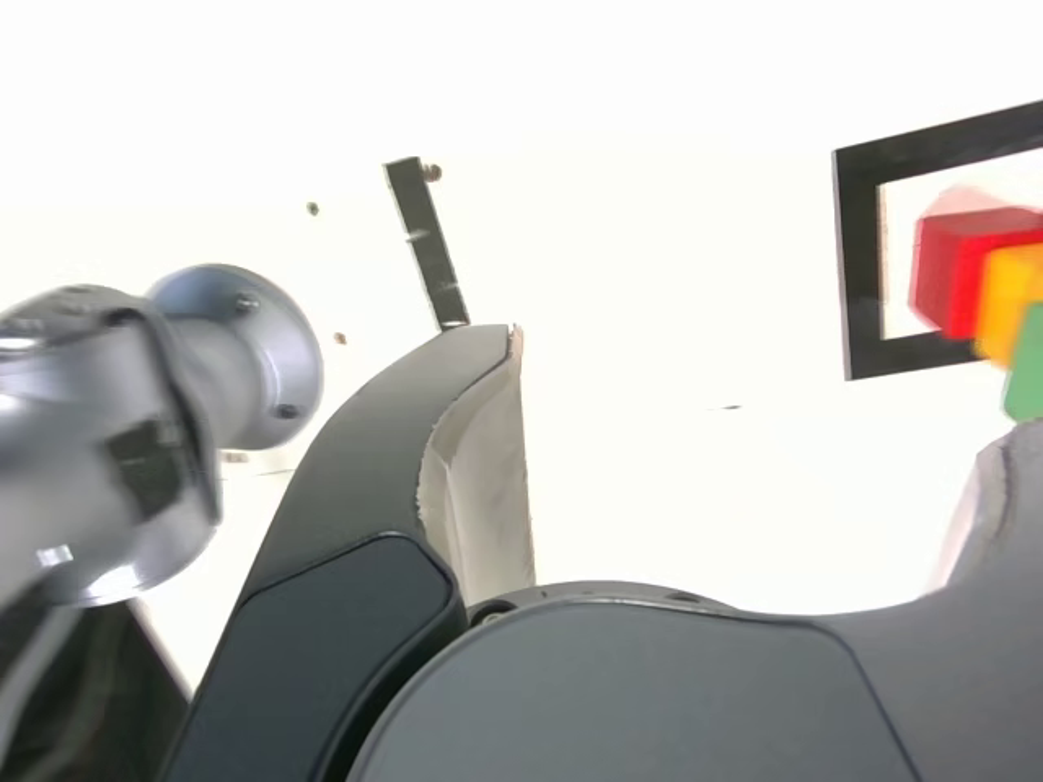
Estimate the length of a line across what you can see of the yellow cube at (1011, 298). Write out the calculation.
Real size ≈ 4.3 cm
Edge pixels: (1002, 365), (1018, 247)
Size in the image = √((1018 - 1002)² + (365 - 247)²) = 119 px
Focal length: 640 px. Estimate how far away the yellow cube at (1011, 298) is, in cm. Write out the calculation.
Distance from the camera = focal length × real size / size in the image = 640 × 4.3 / 119 = 23.1 cm
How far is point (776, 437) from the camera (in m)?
0.320
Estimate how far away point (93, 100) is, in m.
0.302
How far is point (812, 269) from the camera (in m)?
0.283
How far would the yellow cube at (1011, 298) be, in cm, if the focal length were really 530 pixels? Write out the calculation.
Distance from the camera = focal length × real size / size in the image = 530 × 4.3 / 119 = 19.2 cm
